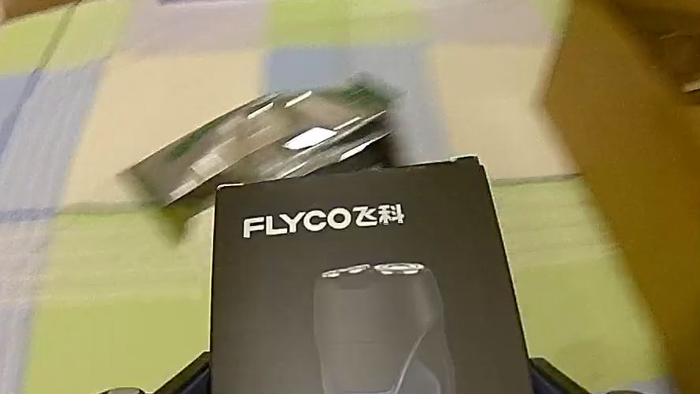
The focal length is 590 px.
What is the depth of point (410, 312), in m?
0.140
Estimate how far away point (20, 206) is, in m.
0.373
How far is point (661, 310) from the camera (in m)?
0.343
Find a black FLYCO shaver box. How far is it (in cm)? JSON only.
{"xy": [371, 380], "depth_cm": 13.2}
